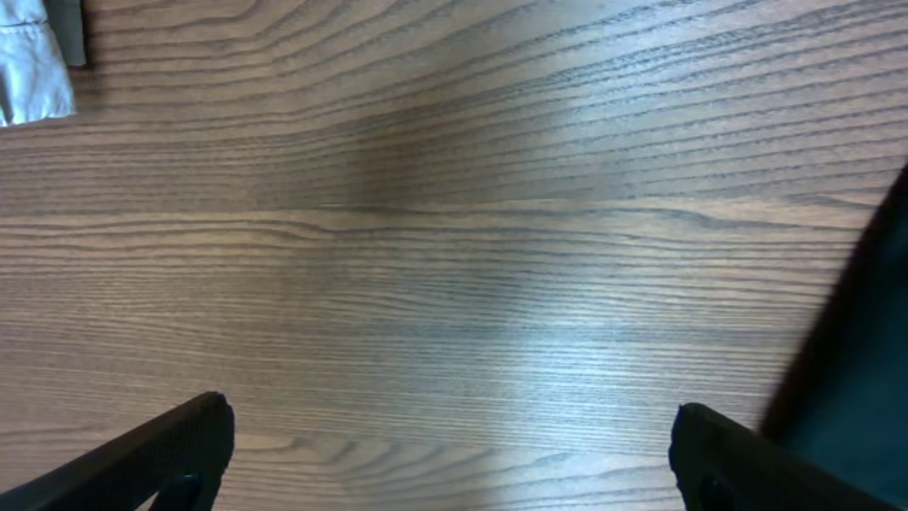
### Left or right of the claw is the garment @ column 36, row 87?
left

### Robot self-check: advance 0.3 m in gripper direction; still short of the garment @ column 36, row 87? Reply YES or NO.
NO.

### What vertical jog, in the tool frame, puts the fingertips in line with the garment @ column 36, row 87 in m? No need to be exact.
0.05 up

